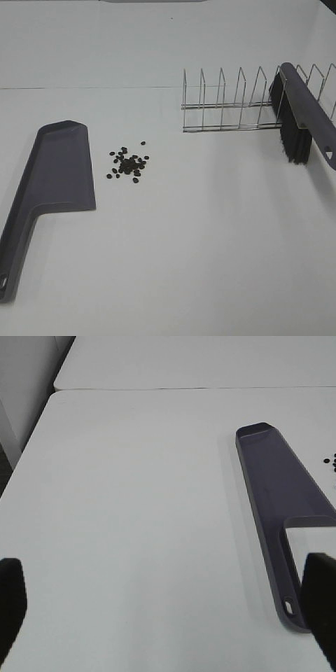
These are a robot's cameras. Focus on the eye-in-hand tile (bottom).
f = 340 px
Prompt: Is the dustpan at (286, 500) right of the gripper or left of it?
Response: Right

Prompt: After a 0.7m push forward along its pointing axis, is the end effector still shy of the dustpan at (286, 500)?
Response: Nope

